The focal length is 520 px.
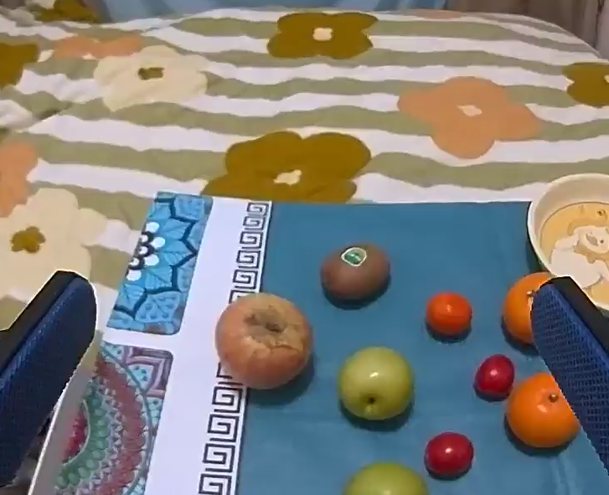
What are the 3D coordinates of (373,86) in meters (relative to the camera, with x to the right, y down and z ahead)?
(0.147, -0.341, 1.055)

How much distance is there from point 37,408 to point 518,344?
399 millimetres

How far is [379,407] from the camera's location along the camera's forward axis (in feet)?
1.14

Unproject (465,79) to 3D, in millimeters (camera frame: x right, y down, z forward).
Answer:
(362, -366, 1069)

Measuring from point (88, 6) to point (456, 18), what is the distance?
121.3 centimetres

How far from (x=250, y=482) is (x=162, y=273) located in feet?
0.71

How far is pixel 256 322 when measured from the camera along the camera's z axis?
36.5cm

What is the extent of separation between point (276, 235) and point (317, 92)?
2.037 ft

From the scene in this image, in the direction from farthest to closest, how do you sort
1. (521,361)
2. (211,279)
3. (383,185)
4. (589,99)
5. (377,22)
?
1. (377,22)
2. (589,99)
3. (383,185)
4. (211,279)
5. (521,361)

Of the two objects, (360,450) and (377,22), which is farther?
(377,22)

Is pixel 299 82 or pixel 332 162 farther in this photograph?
pixel 299 82

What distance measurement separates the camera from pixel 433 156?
35.33 inches

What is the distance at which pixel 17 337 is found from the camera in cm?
8.6

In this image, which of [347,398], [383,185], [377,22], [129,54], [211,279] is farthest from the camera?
[377,22]

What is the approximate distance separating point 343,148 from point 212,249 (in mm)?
474

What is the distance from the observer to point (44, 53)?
112.2 cm

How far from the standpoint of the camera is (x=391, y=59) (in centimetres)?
113.8

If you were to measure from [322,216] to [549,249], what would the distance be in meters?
0.23

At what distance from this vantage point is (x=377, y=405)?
346 millimetres

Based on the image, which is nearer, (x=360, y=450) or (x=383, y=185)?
(x=360, y=450)

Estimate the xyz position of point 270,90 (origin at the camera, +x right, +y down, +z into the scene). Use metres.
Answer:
(-0.074, -0.339, 1.077)

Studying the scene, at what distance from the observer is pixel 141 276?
0.47 meters

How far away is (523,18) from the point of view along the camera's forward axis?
1330 mm
